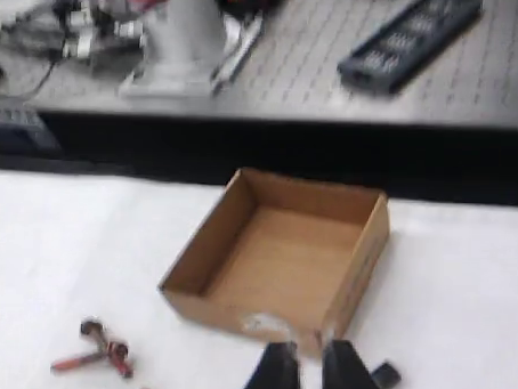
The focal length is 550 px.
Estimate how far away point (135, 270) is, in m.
0.540
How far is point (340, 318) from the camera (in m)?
0.435
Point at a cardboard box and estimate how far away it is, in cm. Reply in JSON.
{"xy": [361, 259], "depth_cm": 45.4}
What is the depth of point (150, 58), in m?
0.670
